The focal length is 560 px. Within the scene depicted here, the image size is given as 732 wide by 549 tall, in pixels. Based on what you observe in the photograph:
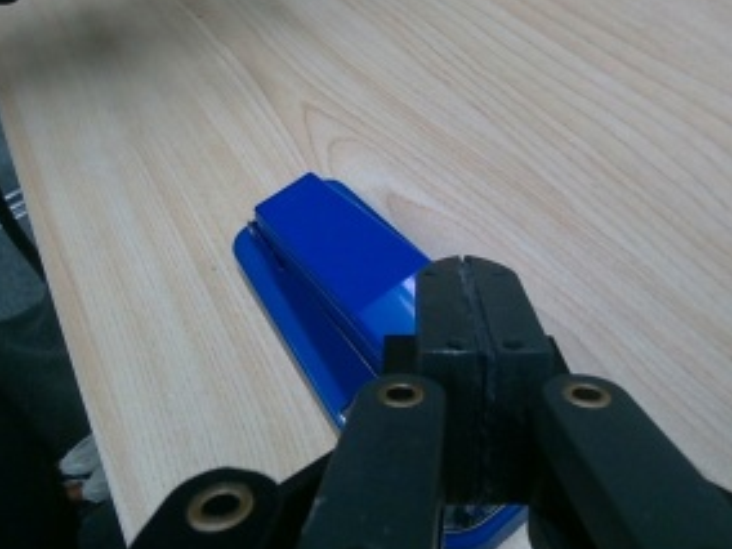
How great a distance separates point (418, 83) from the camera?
0.826ft

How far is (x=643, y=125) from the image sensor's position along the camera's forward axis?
0.688 ft

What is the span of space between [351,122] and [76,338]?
0.138 metres

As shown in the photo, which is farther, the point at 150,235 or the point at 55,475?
the point at 55,475

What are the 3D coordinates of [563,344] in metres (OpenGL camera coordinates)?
(0.061, -0.021, -0.168)

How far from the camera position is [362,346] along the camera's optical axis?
6.35 inches

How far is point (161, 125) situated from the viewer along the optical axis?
274 mm

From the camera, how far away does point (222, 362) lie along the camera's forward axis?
193 mm

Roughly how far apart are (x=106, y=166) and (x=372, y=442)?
24.4cm

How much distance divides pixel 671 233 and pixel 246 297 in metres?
0.150

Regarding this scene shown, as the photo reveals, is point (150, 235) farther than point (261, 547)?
Yes

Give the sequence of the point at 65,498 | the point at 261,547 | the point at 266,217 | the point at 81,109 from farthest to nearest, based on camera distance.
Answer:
the point at 81,109 → the point at 65,498 → the point at 266,217 → the point at 261,547

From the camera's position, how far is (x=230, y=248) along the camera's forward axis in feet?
0.724

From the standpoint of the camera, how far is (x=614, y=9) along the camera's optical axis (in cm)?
25.2

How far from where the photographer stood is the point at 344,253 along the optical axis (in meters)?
0.173

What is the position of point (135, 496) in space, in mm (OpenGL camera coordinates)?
(-68, -66, -173)

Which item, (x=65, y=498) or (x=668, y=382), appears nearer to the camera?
(x=668, y=382)

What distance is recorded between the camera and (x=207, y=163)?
0.252 m

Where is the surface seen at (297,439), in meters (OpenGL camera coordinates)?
(-0.020, -0.050, -0.172)

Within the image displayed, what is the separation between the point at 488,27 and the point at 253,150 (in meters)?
0.127

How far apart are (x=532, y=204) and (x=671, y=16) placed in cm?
12.7

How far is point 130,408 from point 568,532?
6.43 inches

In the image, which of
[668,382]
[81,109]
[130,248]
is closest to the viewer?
[668,382]
